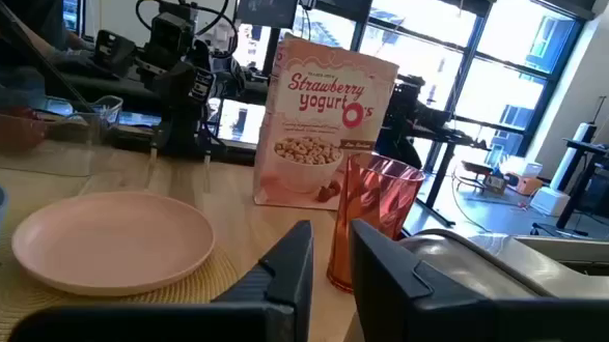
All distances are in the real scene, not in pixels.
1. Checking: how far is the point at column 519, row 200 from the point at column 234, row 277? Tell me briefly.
They're about 4946 mm apart.
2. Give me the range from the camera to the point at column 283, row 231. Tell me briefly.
I'd estimate 519 mm.
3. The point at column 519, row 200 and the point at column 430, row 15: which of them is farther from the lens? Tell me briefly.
It's the point at column 519, row 200.
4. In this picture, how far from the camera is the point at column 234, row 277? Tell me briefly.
The point at column 234, row 277 sits about 386 mm away.
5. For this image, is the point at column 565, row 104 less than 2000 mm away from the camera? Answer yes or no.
No
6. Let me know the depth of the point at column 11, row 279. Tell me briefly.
303 mm or so.
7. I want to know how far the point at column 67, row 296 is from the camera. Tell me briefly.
Estimated at 299 mm.
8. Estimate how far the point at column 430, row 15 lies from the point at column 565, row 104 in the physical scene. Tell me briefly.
approx 2180 mm
